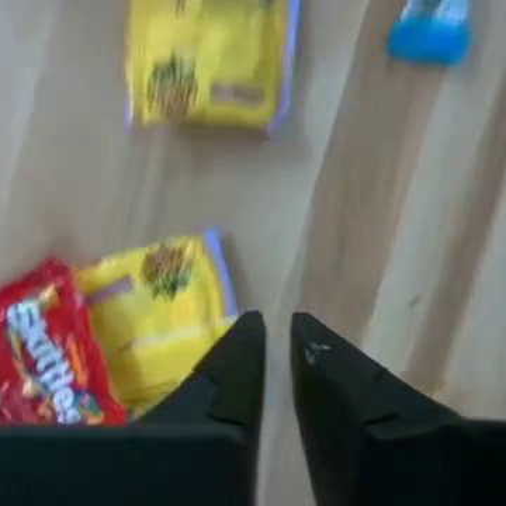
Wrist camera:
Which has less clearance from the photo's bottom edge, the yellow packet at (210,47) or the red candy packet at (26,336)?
The red candy packet.
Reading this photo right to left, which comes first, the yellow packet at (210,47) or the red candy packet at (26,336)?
The yellow packet.
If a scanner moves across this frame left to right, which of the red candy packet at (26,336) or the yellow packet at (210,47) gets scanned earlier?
The red candy packet.
